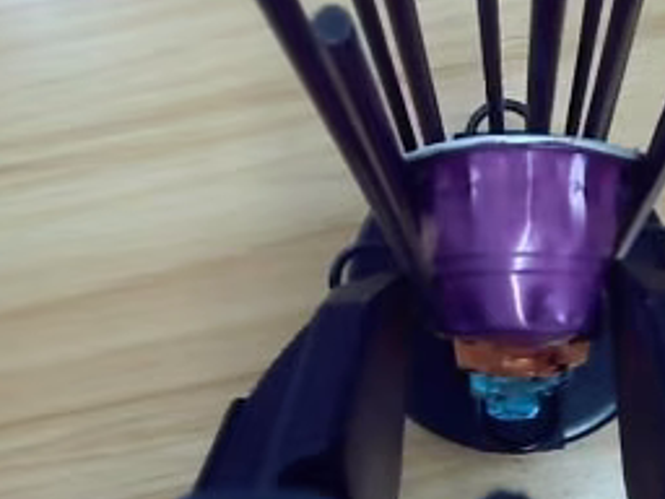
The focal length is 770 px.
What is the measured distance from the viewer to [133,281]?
0.288m

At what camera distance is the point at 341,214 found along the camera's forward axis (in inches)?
10.98

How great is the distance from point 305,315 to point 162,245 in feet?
0.186

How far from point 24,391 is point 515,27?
0.212m

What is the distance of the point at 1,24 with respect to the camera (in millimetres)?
327

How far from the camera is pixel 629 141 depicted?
0.860ft

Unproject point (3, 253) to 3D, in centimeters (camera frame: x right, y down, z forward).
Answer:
(-11.1, 0.3, 30.1)

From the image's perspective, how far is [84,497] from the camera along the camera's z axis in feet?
0.886

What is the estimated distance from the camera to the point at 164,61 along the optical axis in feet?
1.015

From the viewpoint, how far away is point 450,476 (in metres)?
0.246

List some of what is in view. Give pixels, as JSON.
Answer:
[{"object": "purple capsule", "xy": [513, 245]}]

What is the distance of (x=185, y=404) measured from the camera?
0.272 metres

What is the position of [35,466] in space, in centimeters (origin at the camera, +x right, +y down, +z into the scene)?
(-9.6, 7.2, 27.7)

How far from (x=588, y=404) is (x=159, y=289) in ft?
0.497

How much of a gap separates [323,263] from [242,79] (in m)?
0.076
